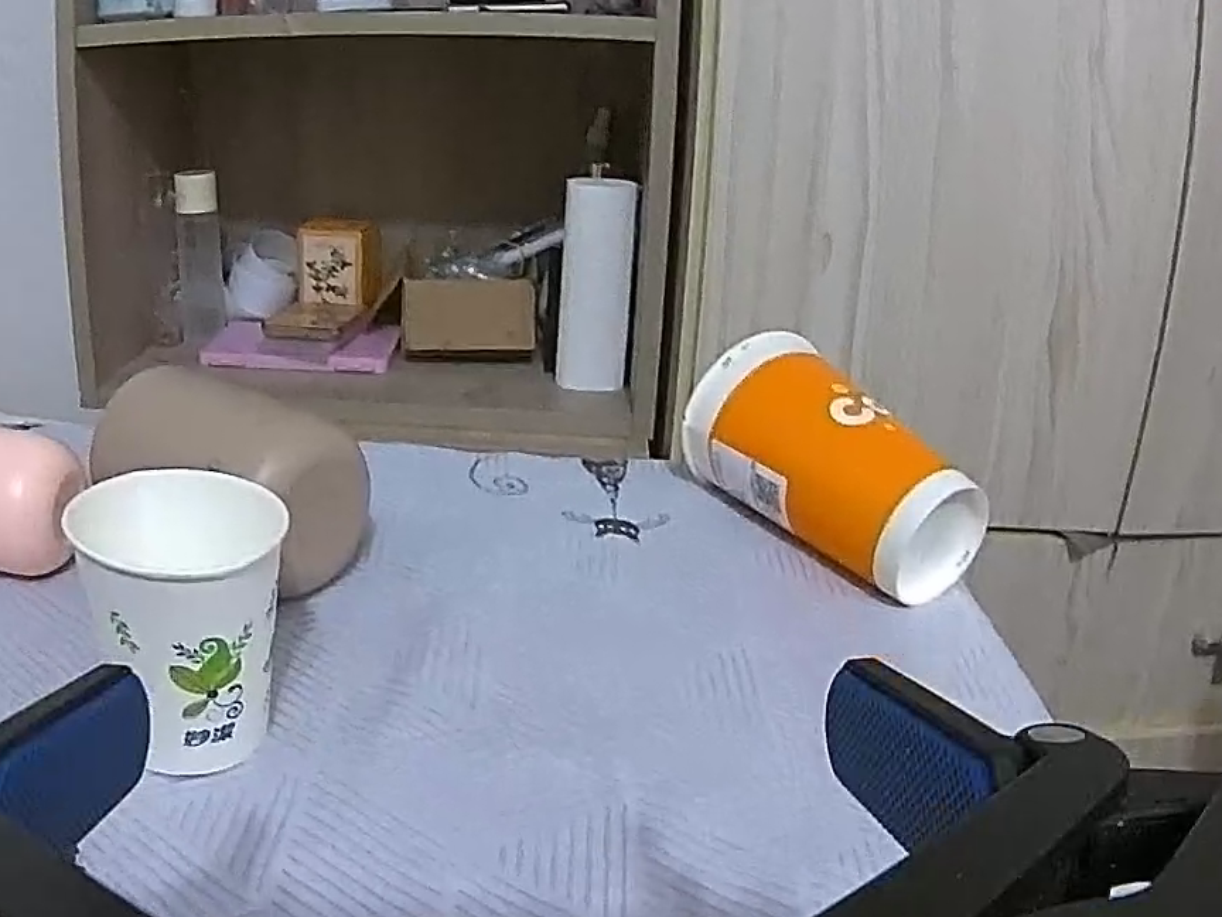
If every pixel's x is replaced by the image width minus x, which side of the white paper cup at 187,609 does the orange cup at 838,481 land on, left or right? Answer: Left
Mirror the photo across its vertical centre line. From the white paper cup at 187,609, which way is the orange cup at 838,481 now, left or right? Answer: Left
Would the lens need a longer focus distance for the orange cup at 838,481 than for the white paper cup at 187,609? Answer: Yes
